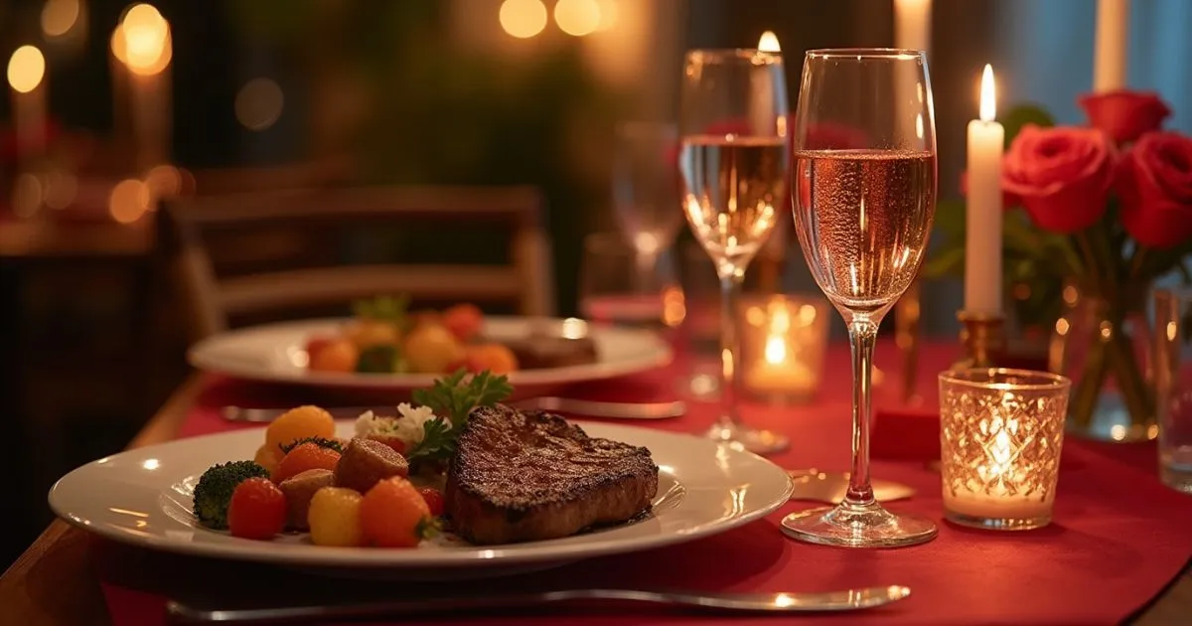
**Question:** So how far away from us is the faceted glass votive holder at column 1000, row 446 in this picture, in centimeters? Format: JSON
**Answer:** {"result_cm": 96}

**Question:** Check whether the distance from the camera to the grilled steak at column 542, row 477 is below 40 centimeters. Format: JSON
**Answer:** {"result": false}

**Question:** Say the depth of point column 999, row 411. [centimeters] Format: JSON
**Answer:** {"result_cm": 96}

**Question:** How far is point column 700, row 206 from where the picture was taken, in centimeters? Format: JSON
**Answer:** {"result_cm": 112}

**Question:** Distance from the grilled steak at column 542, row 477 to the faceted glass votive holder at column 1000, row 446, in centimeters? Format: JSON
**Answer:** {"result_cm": 20}

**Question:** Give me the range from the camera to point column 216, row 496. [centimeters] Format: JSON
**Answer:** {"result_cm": 89}

